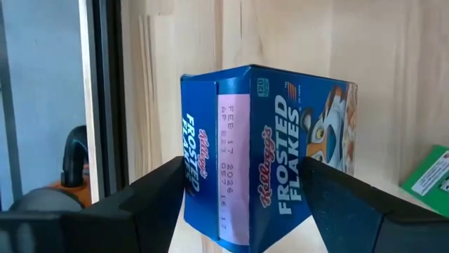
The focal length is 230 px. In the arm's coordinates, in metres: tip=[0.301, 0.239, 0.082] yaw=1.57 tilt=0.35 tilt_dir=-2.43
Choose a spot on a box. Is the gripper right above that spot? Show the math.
Box: at (426, 185)
Where the gripper would land: (247, 168)
Offset right in the picture ≈ 0.114 m
Offset up in the picture ≈ -0.025 m
Picture right, in the arm's axes = (cos(yaw), sin(yaw)) = (cos(1.57), sin(1.57)) = (0.001, 1.000)
Picture up, in the arm's axes = (-sin(yaw), cos(yaw)) = (-1.000, 0.001)
Move = offset right × picture right + offset up × picture up = 0.114 × (0.001, 1.000) + (-0.025) × (-1.000, 0.001) = (0.025, 0.114) m
Target = tip + move = (0.301, 0.239) + (0.025, 0.114) = (0.326, 0.353) m
Length of the move = √(0.025² + 0.114²) = 0.117 m
Lined up (within 0.02 m)? 0.117 ≥ 0.02, so no
